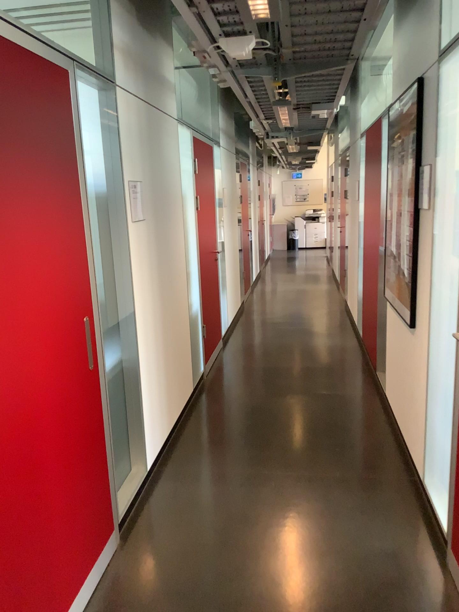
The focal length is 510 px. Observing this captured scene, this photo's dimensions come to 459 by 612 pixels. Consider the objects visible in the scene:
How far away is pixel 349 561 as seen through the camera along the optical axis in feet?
7.31

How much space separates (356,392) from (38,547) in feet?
9.59

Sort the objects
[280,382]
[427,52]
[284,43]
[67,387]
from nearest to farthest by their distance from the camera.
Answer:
[67,387] → [427,52] → [284,43] → [280,382]

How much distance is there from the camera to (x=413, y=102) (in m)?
2.57

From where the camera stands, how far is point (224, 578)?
85.4 inches

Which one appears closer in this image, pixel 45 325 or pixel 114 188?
pixel 45 325

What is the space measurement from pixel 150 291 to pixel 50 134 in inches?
54.5

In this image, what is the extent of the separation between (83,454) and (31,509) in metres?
0.43

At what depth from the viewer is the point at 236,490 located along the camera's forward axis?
9.18 ft

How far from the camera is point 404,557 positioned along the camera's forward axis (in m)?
2.24

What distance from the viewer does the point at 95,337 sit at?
2193mm

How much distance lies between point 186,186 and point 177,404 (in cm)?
174

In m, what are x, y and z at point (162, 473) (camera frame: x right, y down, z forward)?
(-0.39, 1.03, 3.00)

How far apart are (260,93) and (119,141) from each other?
5.70ft

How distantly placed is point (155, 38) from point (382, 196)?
6.13 ft

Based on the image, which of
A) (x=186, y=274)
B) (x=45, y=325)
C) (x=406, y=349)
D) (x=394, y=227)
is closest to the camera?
(x=45, y=325)

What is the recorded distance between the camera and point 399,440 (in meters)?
3.32

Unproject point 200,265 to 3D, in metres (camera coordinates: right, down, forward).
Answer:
(-0.25, -0.31, 4.64)

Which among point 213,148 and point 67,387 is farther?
point 213,148

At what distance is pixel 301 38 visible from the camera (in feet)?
8.26

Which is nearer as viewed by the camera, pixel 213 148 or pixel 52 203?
pixel 52 203

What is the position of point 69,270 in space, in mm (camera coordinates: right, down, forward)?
(-612, -112, 1953)

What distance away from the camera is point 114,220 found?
2.51 metres
